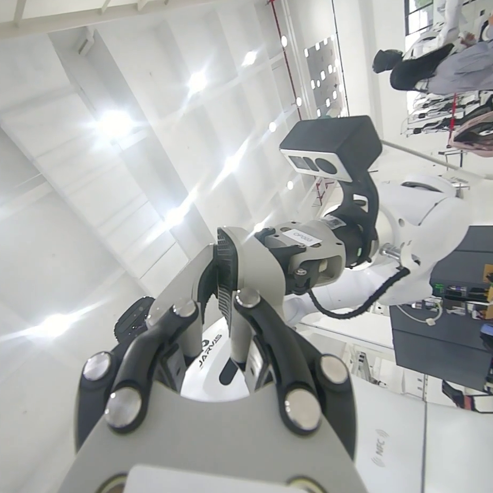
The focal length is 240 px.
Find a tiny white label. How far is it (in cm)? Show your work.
Position in the image: (296, 235)
Edge pixels: (286, 231), (315, 243)
Size in the image = sqrt((315 - 286)^2 + (243 - 231)^2) = 31 px
Physical size ≈ 3.2 cm
Depth = focal length * physical size / size in the image = 240 * 3.2 / 31 = 24.8 cm
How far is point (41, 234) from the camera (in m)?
4.071
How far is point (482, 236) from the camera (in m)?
3.752
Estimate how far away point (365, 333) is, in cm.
528.3
